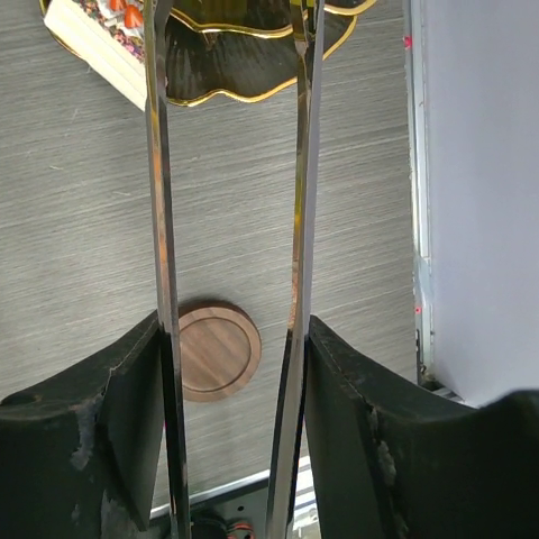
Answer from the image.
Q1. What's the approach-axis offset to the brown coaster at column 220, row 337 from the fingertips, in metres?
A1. 0.107 metres

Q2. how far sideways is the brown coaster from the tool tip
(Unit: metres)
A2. 0.016 metres to the left

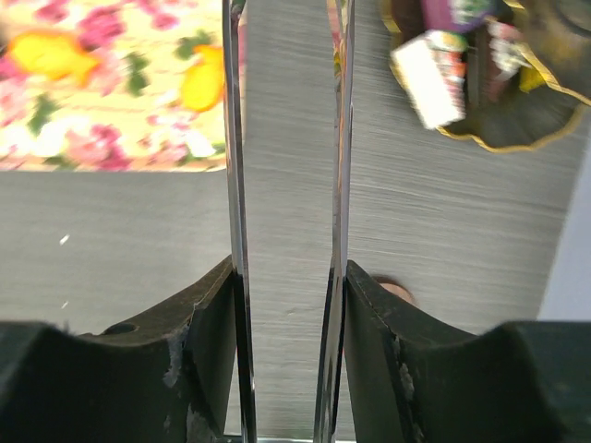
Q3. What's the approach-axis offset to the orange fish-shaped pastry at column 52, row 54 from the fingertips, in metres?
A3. 0.206 metres

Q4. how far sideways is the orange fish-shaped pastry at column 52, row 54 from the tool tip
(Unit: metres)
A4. 0.196 metres to the left

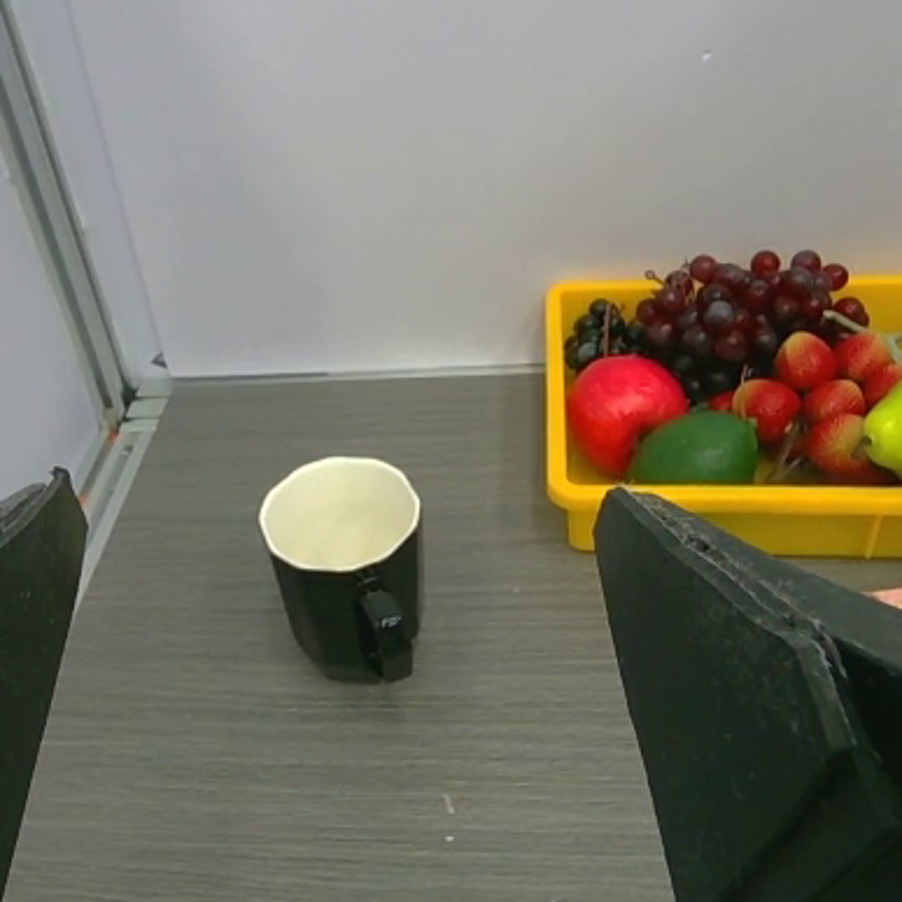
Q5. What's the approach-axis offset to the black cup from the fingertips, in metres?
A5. 0.195 metres

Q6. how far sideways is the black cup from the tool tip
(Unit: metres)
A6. 0.009 metres to the left

